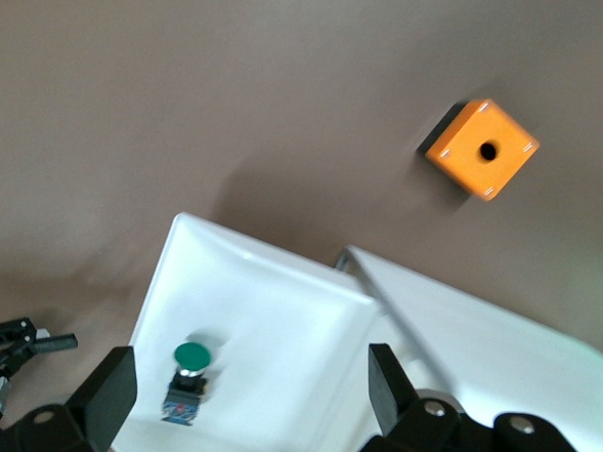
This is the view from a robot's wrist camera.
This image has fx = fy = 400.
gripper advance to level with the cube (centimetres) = 26
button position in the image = (188,370)
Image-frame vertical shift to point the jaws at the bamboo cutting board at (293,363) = Not visible.
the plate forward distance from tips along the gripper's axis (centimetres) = Not visible.
